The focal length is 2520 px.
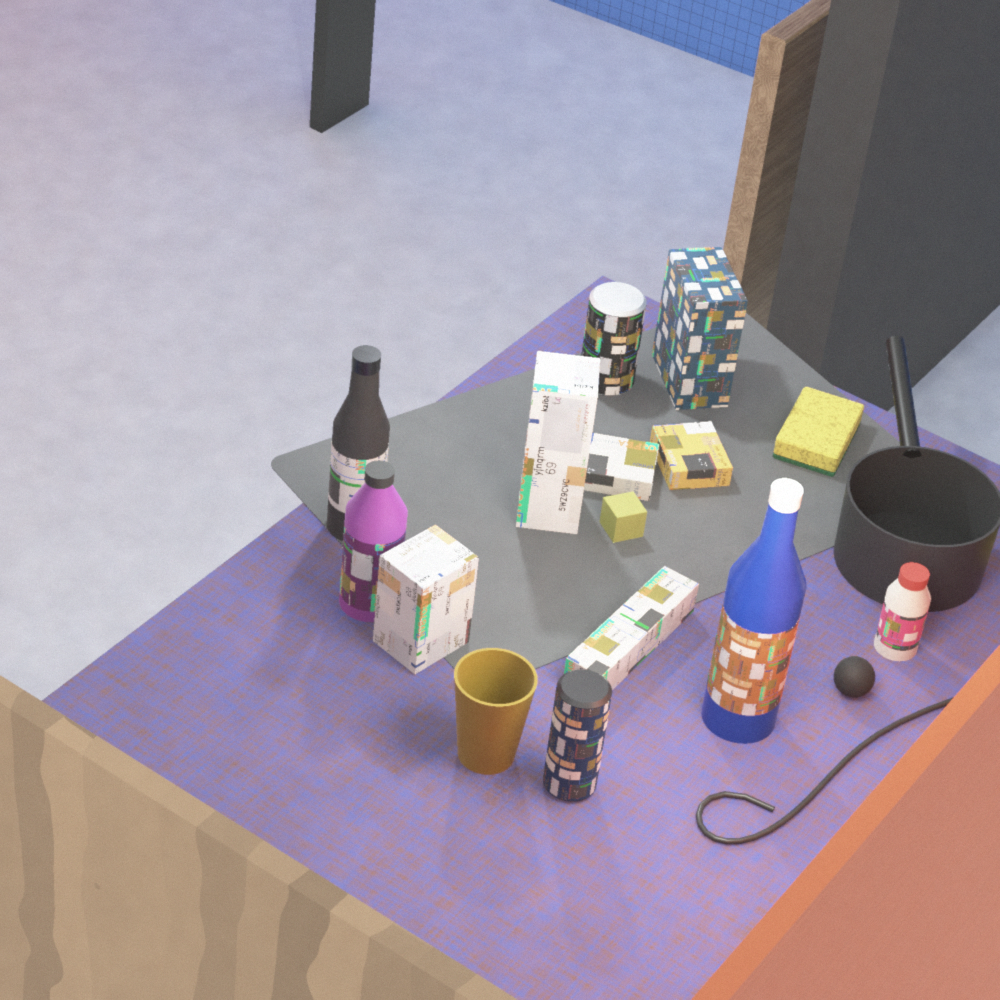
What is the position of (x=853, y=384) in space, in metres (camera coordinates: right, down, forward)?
(0.602, -0.197, 4.289)

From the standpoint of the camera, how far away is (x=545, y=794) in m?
2.444

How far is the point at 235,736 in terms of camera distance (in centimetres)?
246.5

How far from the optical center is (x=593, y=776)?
95.43 inches

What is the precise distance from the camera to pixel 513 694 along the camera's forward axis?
245.9 centimetres

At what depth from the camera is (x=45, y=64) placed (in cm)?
517.6

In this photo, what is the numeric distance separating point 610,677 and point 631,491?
1.048 ft

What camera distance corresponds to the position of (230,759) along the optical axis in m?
2.440

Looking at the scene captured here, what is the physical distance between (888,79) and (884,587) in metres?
1.325

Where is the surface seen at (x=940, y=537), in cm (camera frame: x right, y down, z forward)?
(48.9, 4.2, 279.4)

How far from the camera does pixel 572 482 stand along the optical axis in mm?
2700

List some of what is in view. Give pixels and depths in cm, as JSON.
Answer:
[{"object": "box", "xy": [636, 627], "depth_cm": 257.9}]

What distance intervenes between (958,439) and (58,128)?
1.877 m

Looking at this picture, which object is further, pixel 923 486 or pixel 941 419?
pixel 941 419

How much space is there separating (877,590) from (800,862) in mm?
401

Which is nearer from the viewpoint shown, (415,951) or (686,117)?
(415,951)

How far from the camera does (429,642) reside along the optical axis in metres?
2.540

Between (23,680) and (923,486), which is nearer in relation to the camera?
(923,486)
